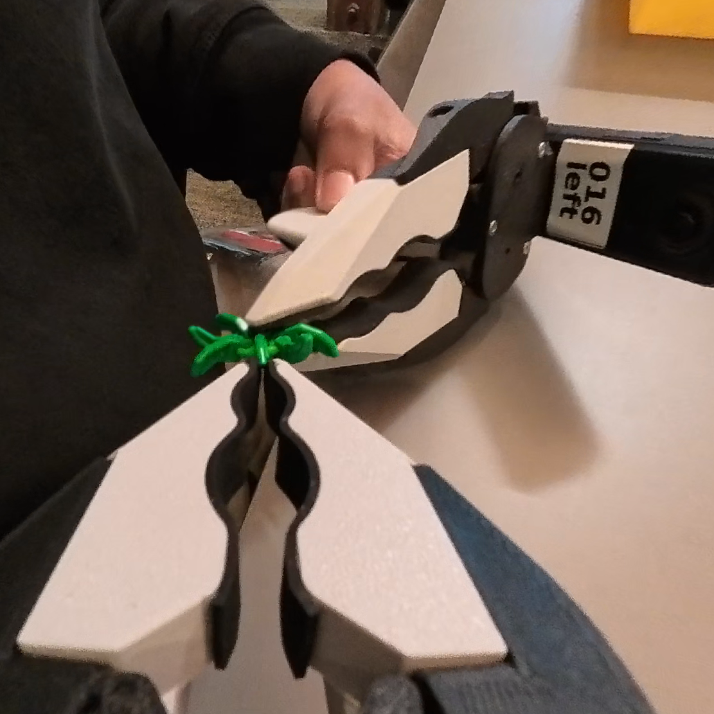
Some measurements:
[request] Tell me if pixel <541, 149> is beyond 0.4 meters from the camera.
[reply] No
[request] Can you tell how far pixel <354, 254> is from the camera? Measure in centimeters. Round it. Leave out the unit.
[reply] 16
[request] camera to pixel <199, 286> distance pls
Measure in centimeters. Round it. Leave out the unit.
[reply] 27
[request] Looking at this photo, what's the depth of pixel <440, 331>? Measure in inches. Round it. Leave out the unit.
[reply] 9
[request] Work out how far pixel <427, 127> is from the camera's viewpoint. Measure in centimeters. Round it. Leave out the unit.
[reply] 19
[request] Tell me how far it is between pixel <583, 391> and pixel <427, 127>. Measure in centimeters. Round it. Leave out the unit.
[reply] 14
